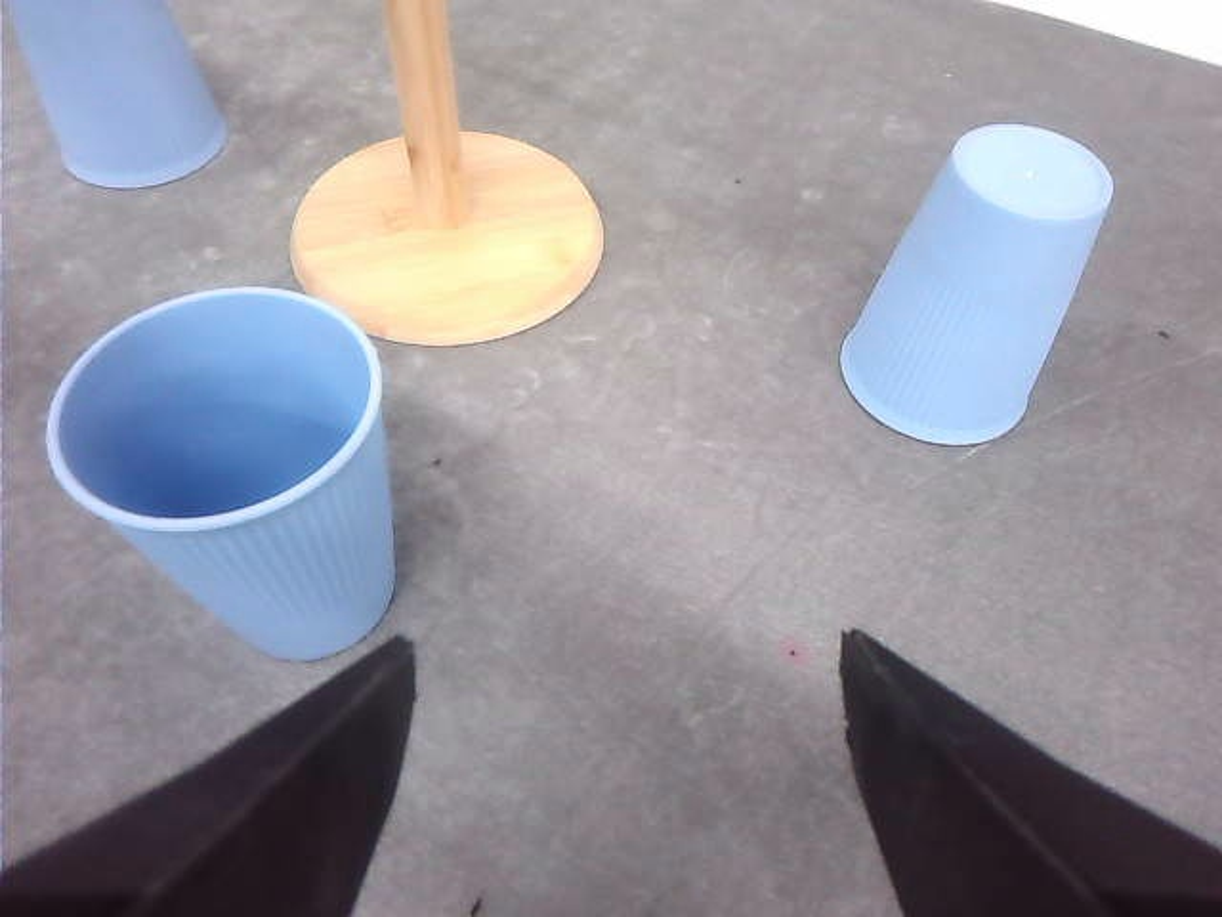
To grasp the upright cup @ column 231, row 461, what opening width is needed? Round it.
11 centimetres, roughly.
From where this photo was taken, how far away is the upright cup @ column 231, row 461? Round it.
That's 29 centimetres.
